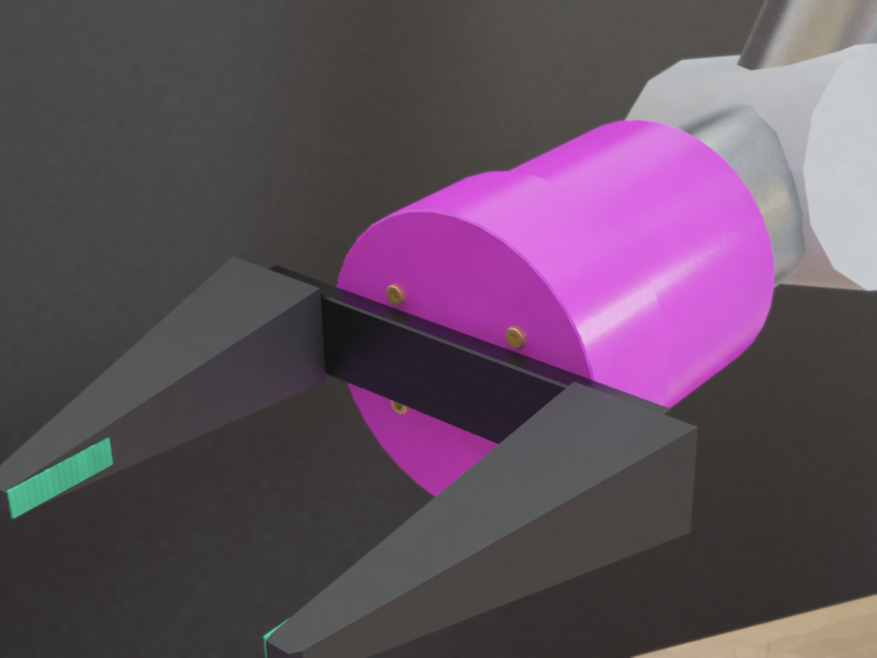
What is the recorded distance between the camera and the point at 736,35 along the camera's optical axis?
2.393ft

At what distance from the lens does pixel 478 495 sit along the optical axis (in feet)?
0.92

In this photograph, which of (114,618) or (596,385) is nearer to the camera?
(596,385)

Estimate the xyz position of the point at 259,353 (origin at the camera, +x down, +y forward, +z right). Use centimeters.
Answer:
(0.6, 34.0, -4.0)

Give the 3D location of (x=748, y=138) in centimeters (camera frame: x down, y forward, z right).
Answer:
(-5.0, 39.8, 8.2)

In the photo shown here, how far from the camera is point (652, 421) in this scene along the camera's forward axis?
29.5 centimetres

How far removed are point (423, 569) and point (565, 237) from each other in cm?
9.0

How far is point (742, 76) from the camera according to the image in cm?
42.6

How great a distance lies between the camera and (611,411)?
29.8 cm

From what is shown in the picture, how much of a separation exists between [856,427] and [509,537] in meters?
0.57

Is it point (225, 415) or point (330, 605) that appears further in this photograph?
point (225, 415)

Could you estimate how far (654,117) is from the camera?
1.458 feet

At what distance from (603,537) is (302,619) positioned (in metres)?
0.06

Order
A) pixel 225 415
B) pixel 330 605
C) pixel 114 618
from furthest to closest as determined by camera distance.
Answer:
pixel 114 618
pixel 225 415
pixel 330 605

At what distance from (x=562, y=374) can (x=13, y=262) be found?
0.967 feet

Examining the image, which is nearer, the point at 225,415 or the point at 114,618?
the point at 225,415

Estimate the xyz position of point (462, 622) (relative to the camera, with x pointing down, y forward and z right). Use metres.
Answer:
(0.131, 0.670, 0.010)

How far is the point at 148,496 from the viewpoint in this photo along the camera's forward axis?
0.58 metres

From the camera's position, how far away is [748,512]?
76.3 cm

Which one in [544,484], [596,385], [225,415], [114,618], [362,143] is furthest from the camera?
[362,143]

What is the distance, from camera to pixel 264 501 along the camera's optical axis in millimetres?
610

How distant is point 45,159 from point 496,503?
32.6 centimetres

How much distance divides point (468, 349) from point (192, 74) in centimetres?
29.0
